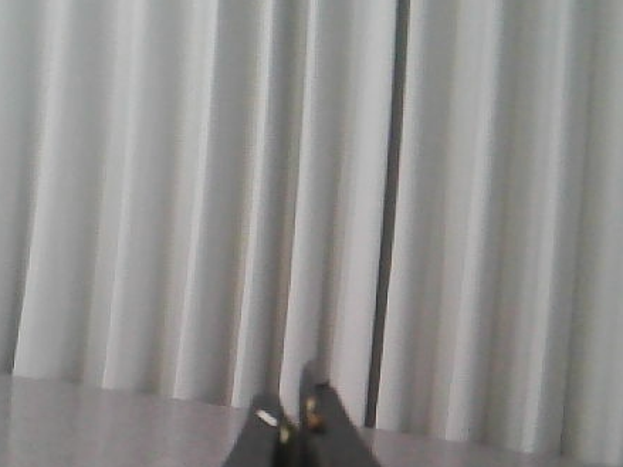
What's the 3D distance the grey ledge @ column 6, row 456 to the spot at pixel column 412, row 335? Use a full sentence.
The Euclidean distance from the grey ledge @ column 6, row 456 to the spot at pixel column 412, row 335 measures 64.7cm.

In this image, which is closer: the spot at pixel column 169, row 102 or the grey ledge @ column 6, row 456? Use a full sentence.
Comparing the spot at pixel column 169, row 102 with the grey ledge @ column 6, row 456, the nearer to the camera is the grey ledge @ column 6, row 456.

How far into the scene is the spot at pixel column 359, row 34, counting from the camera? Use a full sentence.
The distance from the camera to the spot at pixel column 359, row 34 is 117.7cm.

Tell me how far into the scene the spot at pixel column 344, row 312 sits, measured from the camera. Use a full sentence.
The distance between the lens and the spot at pixel column 344, row 312 is 117.8cm.

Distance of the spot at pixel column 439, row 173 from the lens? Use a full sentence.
The distance from the camera to the spot at pixel column 439, row 173 comes out to 116.9cm.

